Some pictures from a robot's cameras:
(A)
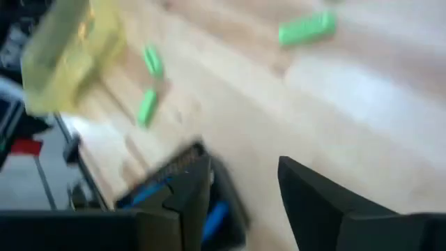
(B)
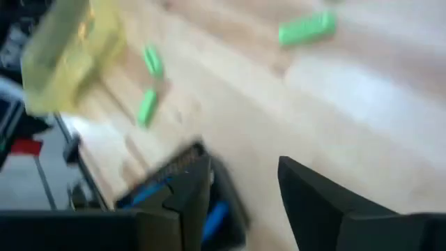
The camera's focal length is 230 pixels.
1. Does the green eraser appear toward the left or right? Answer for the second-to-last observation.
right
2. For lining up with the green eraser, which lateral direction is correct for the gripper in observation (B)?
right
